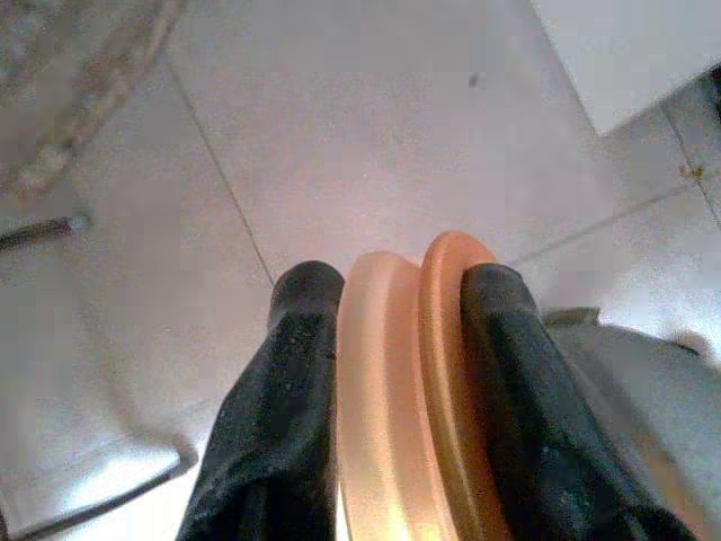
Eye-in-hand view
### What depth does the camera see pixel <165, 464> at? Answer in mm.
731 mm

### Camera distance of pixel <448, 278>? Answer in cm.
9.7 cm

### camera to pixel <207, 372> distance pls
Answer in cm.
70.6 cm

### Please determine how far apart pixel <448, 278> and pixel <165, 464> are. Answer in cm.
78.5 cm

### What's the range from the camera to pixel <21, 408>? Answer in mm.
787 mm

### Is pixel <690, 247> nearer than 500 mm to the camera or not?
no

